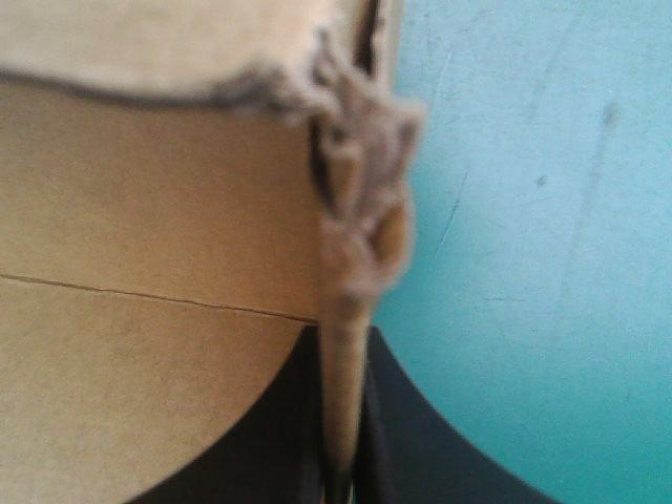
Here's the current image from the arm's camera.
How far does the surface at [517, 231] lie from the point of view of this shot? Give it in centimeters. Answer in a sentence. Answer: It's 23.0 cm away.
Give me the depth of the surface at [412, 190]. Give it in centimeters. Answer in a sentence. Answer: Its depth is about 23.3 cm.
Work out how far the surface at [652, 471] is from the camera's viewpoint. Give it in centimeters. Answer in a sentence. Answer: It's roughly 23.8 cm from the lens.
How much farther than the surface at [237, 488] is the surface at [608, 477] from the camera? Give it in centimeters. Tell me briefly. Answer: Around 17.9 cm deeper.
